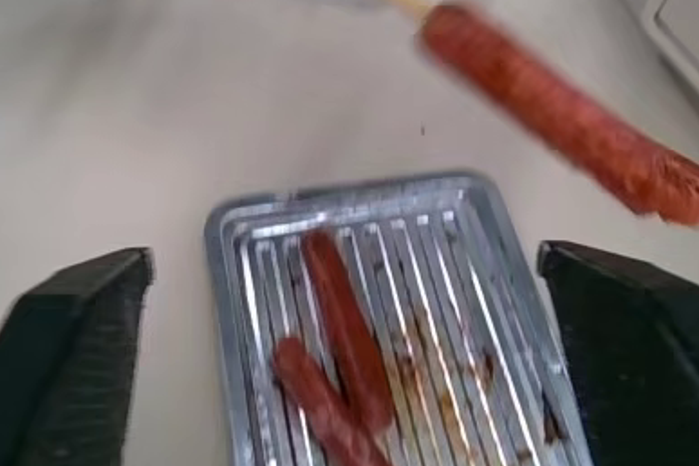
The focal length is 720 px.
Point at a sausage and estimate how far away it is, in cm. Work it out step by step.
Location: (349, 447)
Edges: (330, 457), (366, 430)
Size in the image = √((366 - 330)² + (457 - 430)²) = 45 px
Actual size ≈ 1.7 cm
Distance = focal length · actual size / size in the image = 720 · 1.7 / 45 = 27.2 cm
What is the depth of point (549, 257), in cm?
10.3
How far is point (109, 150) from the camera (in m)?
0.361
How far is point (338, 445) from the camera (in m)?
0.266
